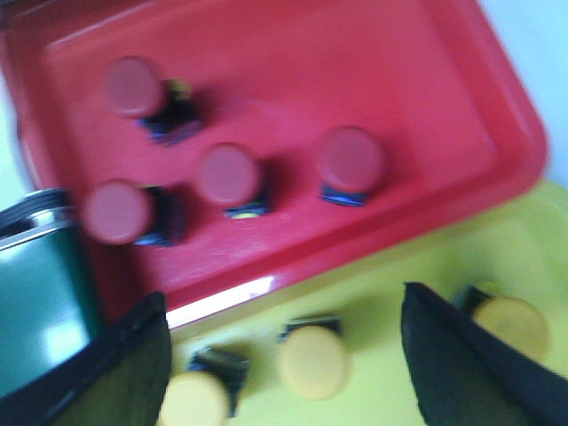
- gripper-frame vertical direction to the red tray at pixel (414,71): up
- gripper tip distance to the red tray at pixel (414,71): 26.0 cm
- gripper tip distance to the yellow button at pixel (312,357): 12.7 cm
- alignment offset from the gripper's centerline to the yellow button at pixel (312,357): 1.3 cm right / 8.7 cm down
